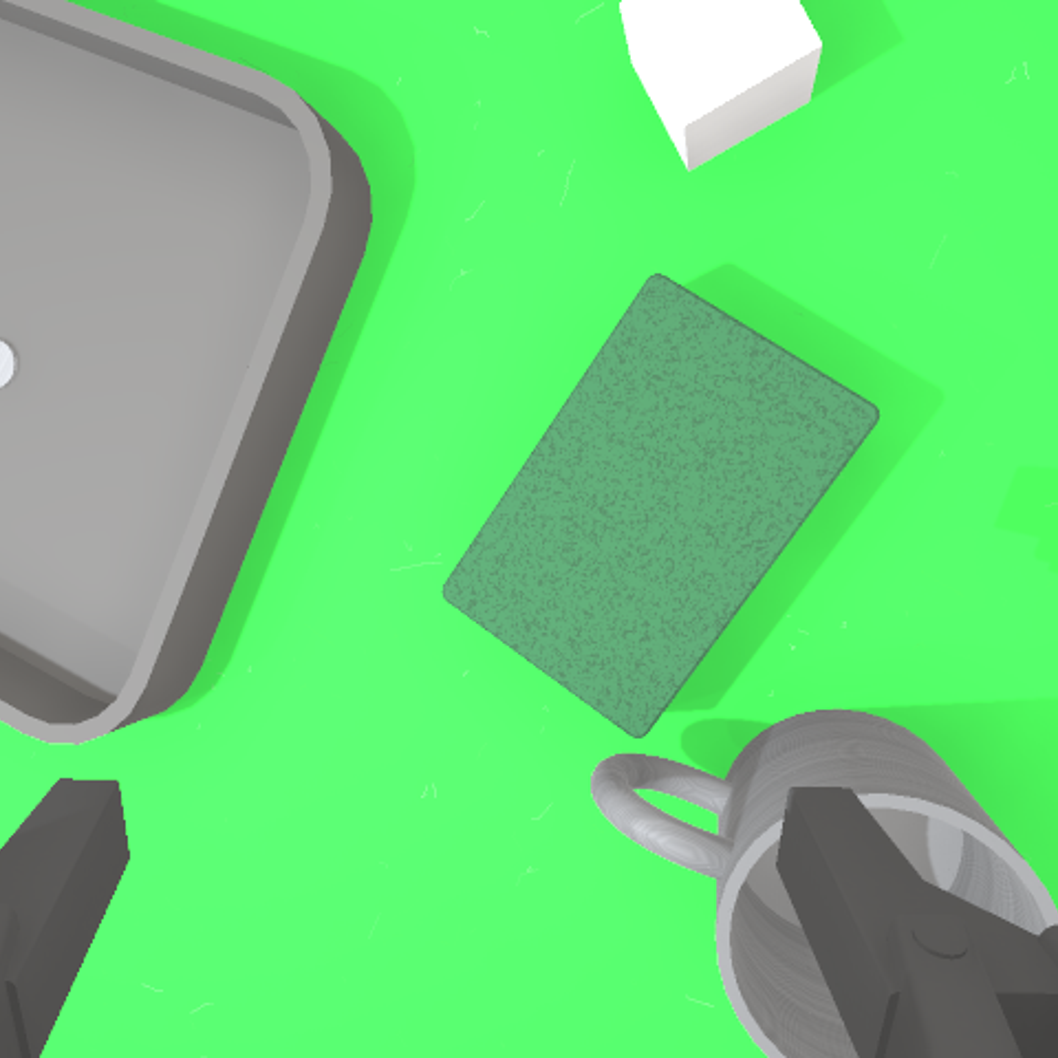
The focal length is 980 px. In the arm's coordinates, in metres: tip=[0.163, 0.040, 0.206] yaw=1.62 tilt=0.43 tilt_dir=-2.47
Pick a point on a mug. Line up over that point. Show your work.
Mug: pixel (752, 814)
Going straight down, the gripper lands at: (610, 628)
Error right in the image ≈ 0.038 m
Error up in the image ≈ -0.038 m
Image right, in the arm's axes = (cos(yaw), sin(yaw)) = (cos(1.62), sin(1.62)) = (-0.049, 0.999)
Image up, in the arm's axes = (-sin(yaw), cos(yaw)) = (-0.999, -0.049)
Move = error right × image right + error up × image up = 0.038 × (-0.049, 0.999) + (-0.038) × (-0.999, -0.049) = (0.036, 0.040) m
Target = tip + move = (0.163, 0.040) + (0.036, 0.040) = (0.199, 0.080) m
Distance to move = √(0.036² + 0.040²) = 0.054 m
Already lined up (within 0.02 m)? 0.054 ≥ 0.02, so no
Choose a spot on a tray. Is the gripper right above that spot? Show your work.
Tray: pixel (106, 309)
Going straight down, the gripper lands at: (610, 628)
Error right in the image ≈ -0.183 m
Error up in the image ≈ 0.101 m
Image right, in the arm's axes = (cos(yaw), sin(yaw)) = (cos(1.62), sin(1.62)) = (-0.049, 0.999)
Image up, in the arm's axes = (-sin(yaw), cos(yaw)) = (-0.999, -0.049)
Move = error right × image right + error up × image up = -0.183 × (-0.049, 0.999) + 0.101 × (-0.999, -0.049) = (-0.092, -0.188) m
Target = tip + move = (0.163, 0.040) + (-0.092, -0.188) = (0.071, -0.148) m
Distance to move = √((-0.092)² + (-0.188)²) = 0.209 m
Lined up (within 0.02 m)? 0.209 ≥ 0.02, so no
